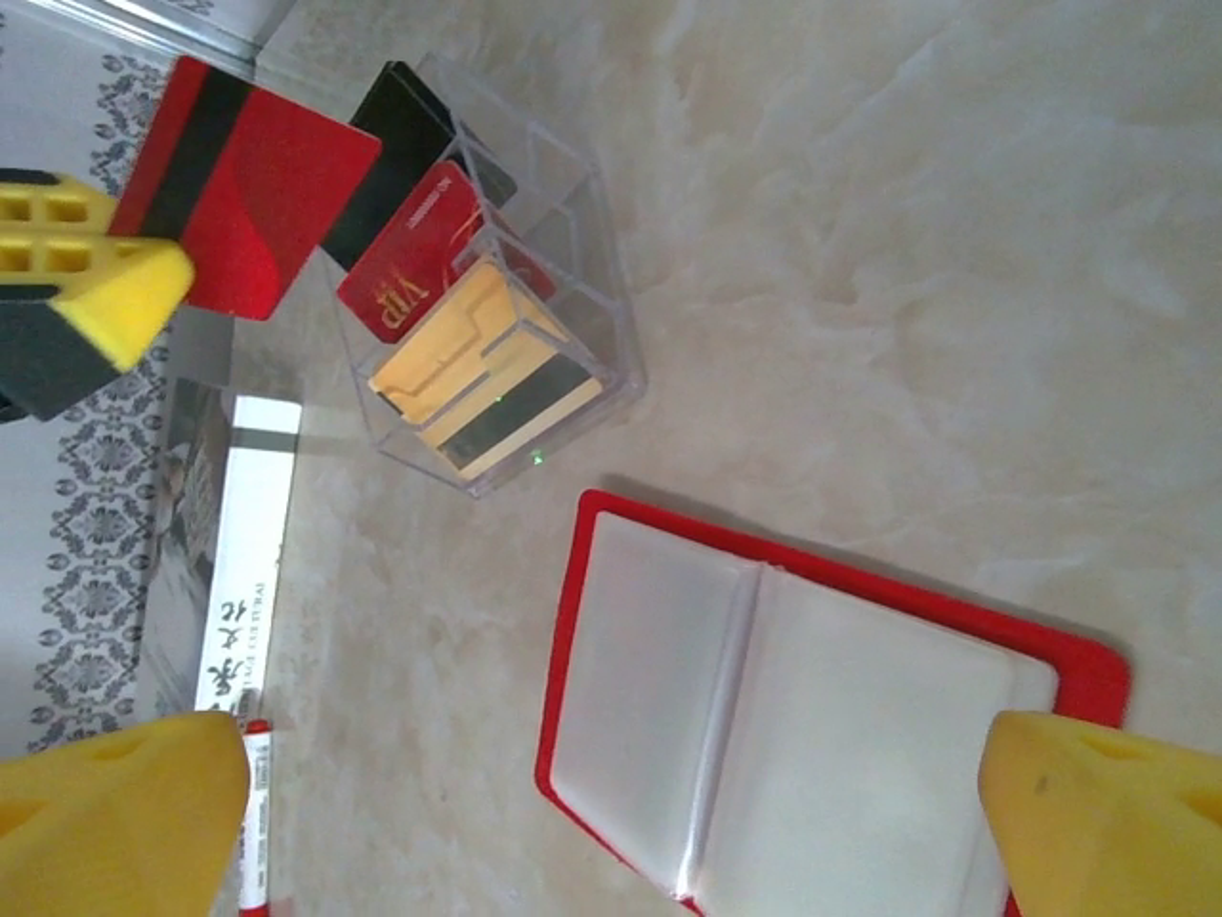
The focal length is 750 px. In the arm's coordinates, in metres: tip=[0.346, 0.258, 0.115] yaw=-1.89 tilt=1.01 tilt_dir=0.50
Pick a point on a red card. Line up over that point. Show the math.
Red card: at (258, 191)
Going straight down, the gripper lands at: (967, 684)
Gap right in the image ≈ -0.144 m
Gap up in the image ≈ 0.135 m
Image right, in the arm's axes = (cos(yaw), sin(yaw)) = (cos(-1.89), sin(-1.89)) = (-0.314, -0.949)
Image up, in the arm's axes = (-sin(yaw), cos(yaw)) = (0.949, -0.314)
Move = gap right × image right + gap up × image up = -0.144 × (-0.314, -0.949) + 0.135 × (0.949, -0.314) = (0.173, 0.094) m
New position = tip + move = (0.346, 0.258) + (0.173, 0.094) = (0.519, 0.352) m
Length of the move = √(0.173² + 0.094²) = 0.197 m
Already lined up (within 0.02 m)? 0.197 ≥ 0.02, so no
